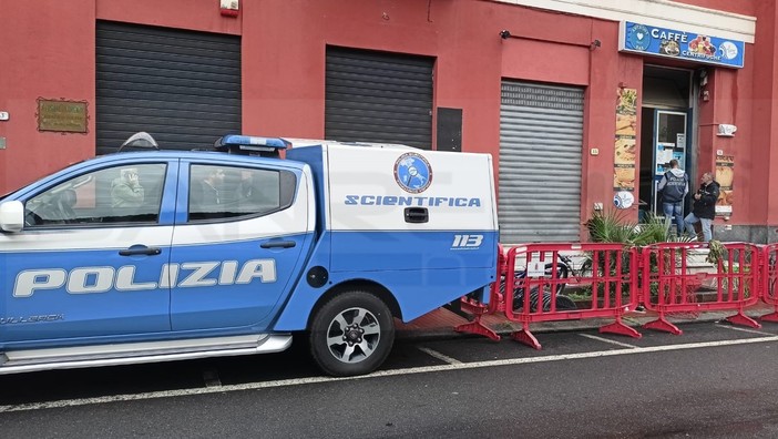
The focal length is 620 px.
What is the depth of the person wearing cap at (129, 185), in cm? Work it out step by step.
Opposite edges: (128, 167), (128, 207)
Actual span ≈ 31.4 cm
Span in the image = 207 − 167 = 40 px
Distance from the camera = focal length × actual span ÷ span in the image = 620 × 31.4 ÷ 40 = 486.7 cm
